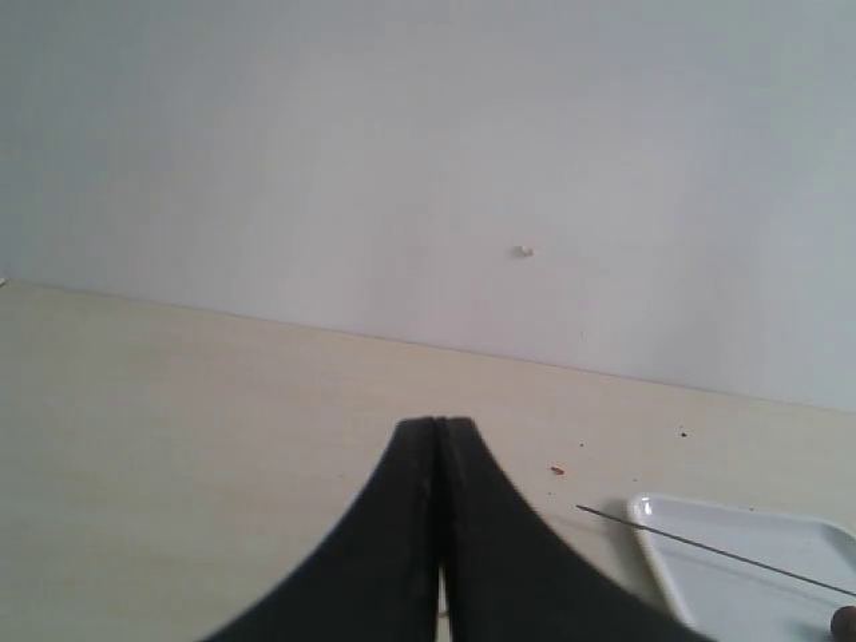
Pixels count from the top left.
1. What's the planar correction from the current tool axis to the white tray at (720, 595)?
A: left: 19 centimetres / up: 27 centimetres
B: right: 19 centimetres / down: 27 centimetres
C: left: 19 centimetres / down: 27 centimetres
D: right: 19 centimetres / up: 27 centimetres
B
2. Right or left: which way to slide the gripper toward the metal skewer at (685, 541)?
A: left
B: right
B
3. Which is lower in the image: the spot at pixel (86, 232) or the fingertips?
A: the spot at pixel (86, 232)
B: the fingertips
B
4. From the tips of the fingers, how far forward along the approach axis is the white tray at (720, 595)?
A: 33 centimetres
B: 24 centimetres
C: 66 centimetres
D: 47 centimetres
B
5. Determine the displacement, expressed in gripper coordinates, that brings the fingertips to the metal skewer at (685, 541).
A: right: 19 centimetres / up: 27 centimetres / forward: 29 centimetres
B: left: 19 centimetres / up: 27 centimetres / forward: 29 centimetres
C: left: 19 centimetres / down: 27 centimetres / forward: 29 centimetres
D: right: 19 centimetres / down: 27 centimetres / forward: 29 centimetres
D
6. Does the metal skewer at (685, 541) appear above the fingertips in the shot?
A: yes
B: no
B
